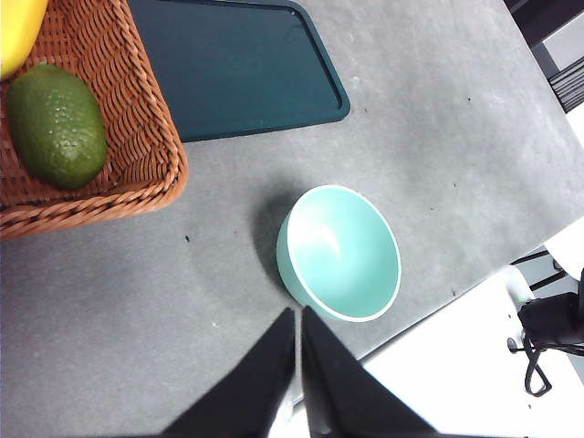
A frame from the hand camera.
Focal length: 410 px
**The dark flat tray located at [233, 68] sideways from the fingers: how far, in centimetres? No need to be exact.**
left 7

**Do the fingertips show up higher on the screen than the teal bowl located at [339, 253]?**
no

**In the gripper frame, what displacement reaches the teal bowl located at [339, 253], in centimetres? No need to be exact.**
right 4; down 11; forward 28

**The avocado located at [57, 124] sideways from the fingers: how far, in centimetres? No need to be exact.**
left 15

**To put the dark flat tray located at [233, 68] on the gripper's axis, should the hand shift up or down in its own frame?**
up

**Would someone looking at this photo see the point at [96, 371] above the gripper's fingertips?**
no

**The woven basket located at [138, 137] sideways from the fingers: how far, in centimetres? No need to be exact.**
left 12

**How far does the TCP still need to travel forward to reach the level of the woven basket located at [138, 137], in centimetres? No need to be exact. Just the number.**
20

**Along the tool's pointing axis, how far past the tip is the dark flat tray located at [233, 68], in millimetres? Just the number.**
351

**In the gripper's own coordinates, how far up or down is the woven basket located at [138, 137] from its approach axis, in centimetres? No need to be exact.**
up 2

